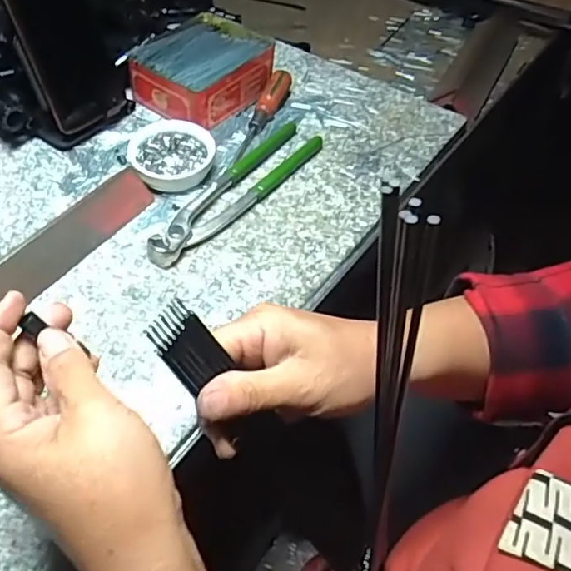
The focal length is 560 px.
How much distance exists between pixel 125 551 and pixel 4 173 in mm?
377

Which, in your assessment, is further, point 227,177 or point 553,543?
point 227,177

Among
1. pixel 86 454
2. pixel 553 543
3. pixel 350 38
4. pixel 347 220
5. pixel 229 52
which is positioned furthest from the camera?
pixel 350 38

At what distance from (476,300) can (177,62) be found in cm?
36.2

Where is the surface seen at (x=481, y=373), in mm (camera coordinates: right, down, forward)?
(114, 51, 357)

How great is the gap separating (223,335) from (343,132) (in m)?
0.308

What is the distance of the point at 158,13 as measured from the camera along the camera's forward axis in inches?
24.44

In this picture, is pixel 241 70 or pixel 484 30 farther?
pixel 484 30

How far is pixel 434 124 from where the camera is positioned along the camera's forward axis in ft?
1.850

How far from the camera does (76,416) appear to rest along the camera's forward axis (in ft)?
0.747

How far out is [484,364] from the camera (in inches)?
13.97

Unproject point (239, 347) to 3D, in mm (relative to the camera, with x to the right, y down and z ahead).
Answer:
(-26, 33, 306)

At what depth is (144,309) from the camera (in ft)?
1.306

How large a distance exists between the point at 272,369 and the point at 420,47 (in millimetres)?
553

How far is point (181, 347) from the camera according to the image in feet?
0.944

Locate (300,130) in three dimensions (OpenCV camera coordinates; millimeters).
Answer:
(14, -150, 540)

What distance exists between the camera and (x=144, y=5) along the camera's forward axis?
606mm

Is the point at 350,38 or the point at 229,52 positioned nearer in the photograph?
the point at 229,52

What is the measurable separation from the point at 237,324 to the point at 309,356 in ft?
0.137

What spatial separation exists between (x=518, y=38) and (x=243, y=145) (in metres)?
0.435

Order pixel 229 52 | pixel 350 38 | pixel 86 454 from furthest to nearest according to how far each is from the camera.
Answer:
pixel 350 38 → pixel 229 52 → pixel 86 454

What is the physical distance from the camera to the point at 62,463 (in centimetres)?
21.5

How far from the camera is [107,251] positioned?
427 millimetres
